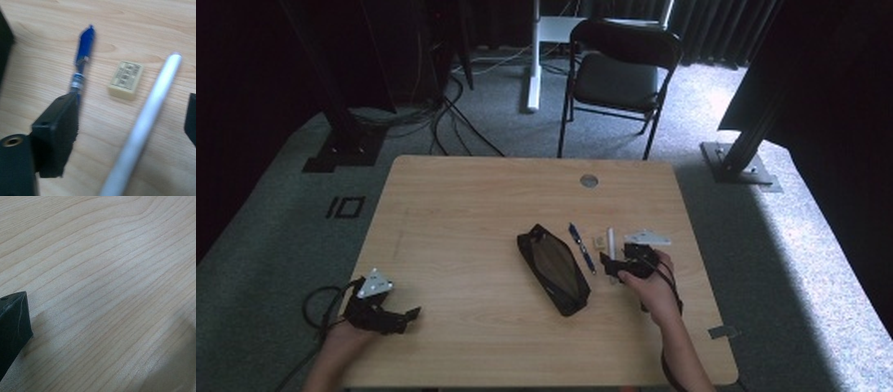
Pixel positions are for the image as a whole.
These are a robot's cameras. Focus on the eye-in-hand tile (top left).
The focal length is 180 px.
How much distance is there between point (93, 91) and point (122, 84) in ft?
0.097

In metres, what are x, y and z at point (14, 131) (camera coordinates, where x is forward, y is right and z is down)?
(0.150, -0.068, 0.028)

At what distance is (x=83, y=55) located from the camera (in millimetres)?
175

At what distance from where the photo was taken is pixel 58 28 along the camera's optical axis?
0.220m

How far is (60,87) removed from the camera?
0.554ft

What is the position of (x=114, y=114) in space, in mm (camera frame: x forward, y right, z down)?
(146, 14, 13)

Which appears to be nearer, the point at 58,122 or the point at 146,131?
the point at 58,122

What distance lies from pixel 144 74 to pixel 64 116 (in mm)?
107

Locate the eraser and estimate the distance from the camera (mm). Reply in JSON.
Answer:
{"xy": [126, 80], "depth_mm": 147}

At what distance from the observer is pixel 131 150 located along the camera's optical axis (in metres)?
0.117

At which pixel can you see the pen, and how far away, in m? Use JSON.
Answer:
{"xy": [81, 57], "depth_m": 0.173}

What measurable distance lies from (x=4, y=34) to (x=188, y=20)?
0.662 ft

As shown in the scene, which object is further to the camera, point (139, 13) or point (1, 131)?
point (139, 13)

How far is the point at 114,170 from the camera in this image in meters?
0.113

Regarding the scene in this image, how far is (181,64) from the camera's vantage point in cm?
16.4

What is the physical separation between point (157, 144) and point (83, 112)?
2.53 inches

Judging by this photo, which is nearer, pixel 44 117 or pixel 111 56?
pixel 44 117

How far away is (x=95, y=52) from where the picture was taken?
18.8 cm

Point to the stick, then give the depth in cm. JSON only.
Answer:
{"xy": [145, 122], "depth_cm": 12.7}

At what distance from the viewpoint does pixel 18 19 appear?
0.242m
